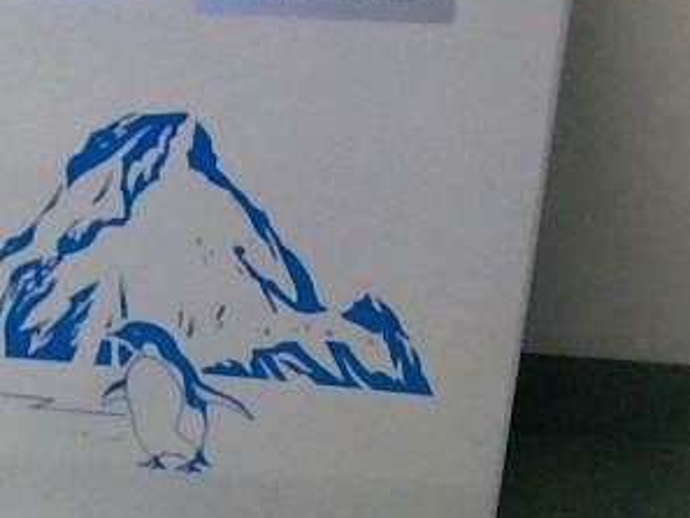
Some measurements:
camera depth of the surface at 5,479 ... 19 inches.
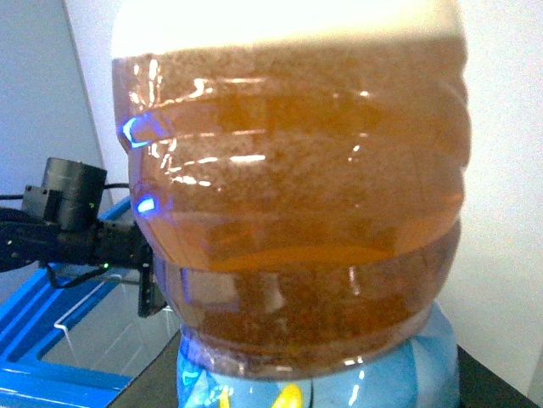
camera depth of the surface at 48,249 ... 13 inches.
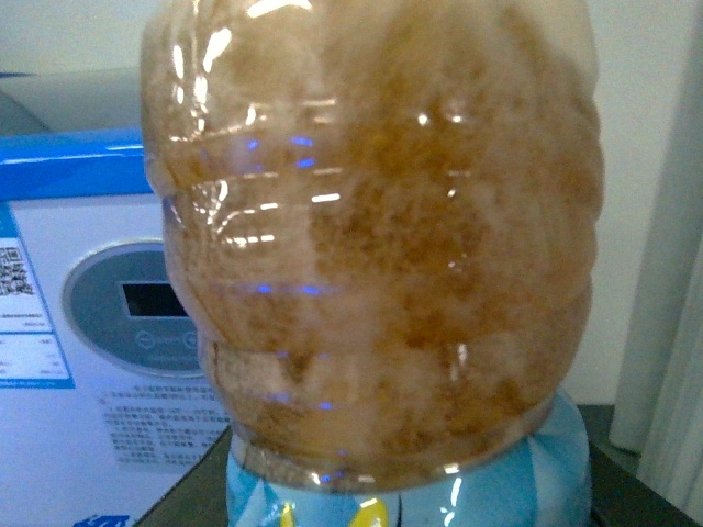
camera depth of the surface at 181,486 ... 3 inches.
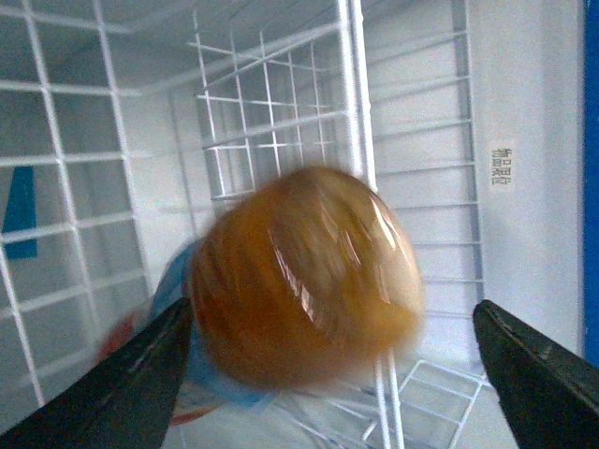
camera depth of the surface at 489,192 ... 14 inches.
